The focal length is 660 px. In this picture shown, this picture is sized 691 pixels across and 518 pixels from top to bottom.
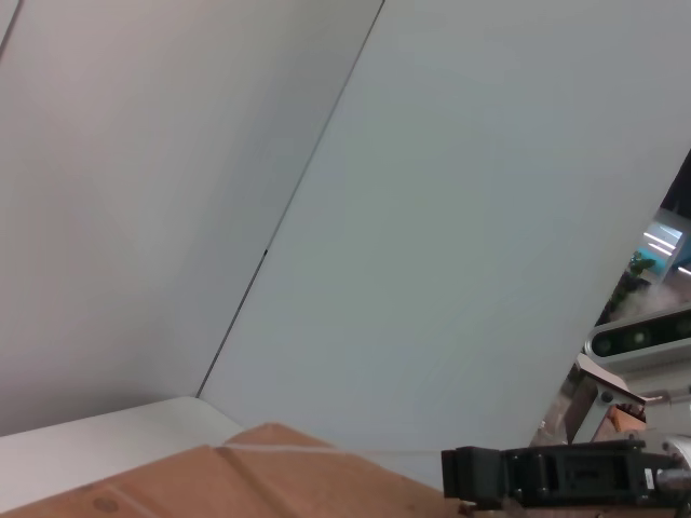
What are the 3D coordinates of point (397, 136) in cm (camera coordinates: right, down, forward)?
(7.2, -15.3, 80.2)

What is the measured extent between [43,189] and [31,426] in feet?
0.923

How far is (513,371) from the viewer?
0.751 meters

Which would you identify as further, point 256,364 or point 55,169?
point 256,364

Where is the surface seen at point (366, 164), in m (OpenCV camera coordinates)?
(0.035, -0.122, 0.819)

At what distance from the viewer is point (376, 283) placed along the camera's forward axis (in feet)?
2.674

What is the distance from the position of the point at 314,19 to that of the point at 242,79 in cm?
11.9

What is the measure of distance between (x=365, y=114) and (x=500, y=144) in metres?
0.172

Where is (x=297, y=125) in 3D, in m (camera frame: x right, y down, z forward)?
(-0.051, -0.170, 0.820)

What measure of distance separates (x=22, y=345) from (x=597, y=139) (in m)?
0.634

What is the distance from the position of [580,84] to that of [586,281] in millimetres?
213

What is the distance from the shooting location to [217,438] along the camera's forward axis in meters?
0.828

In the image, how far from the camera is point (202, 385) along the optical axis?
0.927 m

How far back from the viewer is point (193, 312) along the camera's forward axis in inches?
33.01

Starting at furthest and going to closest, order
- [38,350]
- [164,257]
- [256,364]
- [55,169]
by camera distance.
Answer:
[256,364], [164,257], [38,350], [55,169]

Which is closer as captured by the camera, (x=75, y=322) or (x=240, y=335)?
(x=75, y=322)

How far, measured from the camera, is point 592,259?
71.7 centimetres

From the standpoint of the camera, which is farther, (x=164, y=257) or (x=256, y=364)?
(x=256, y=364)

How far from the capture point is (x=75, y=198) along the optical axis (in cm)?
63.1

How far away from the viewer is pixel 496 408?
2.488 ft

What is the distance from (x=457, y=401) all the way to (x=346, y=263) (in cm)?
21.6

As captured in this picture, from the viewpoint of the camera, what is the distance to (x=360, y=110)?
0.821m

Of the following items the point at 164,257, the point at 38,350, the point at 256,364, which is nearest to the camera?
the point at 38,350
